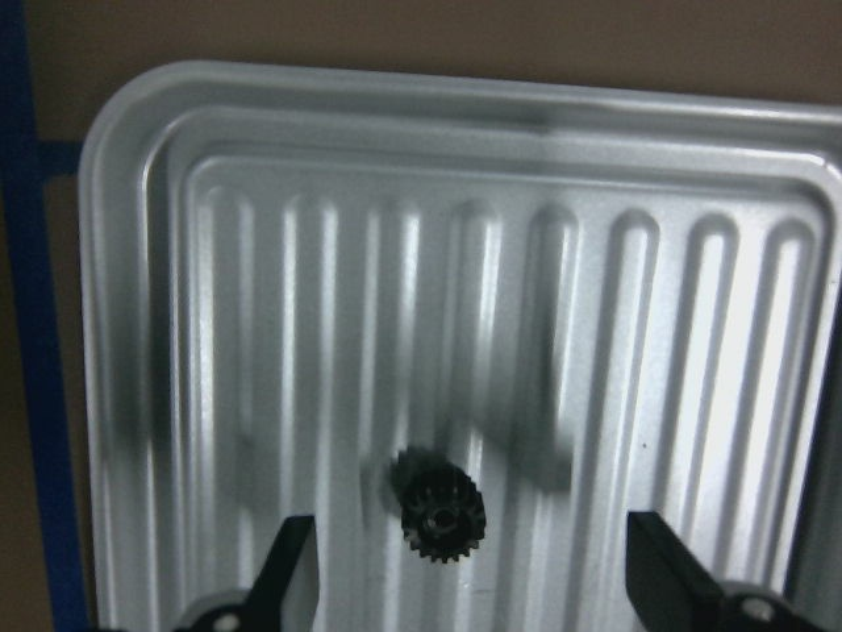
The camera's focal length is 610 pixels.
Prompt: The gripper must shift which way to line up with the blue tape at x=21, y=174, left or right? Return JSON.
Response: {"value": "left"}

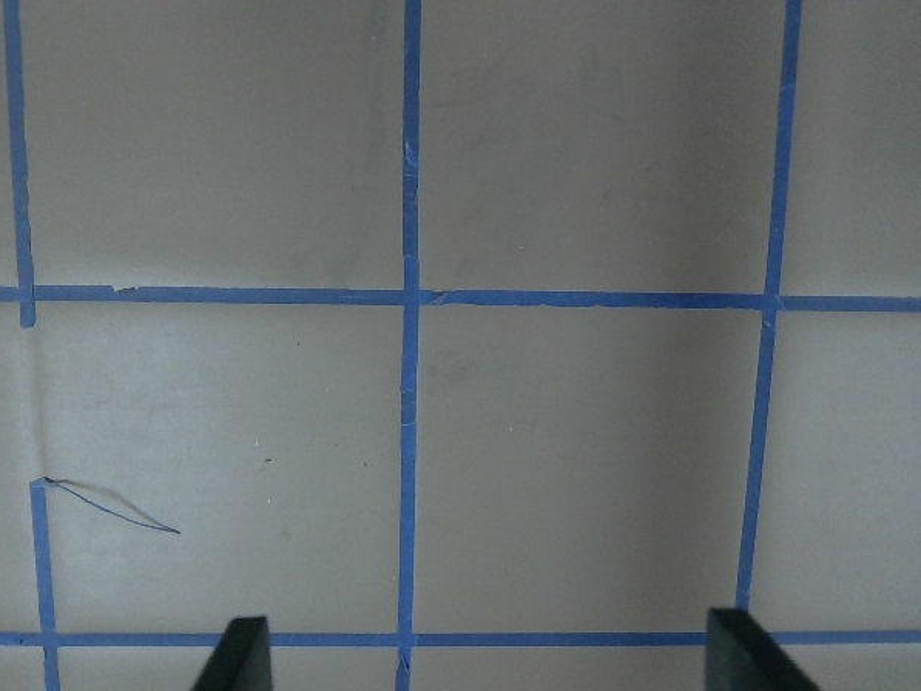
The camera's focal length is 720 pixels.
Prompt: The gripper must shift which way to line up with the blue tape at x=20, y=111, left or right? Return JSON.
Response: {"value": "left"}

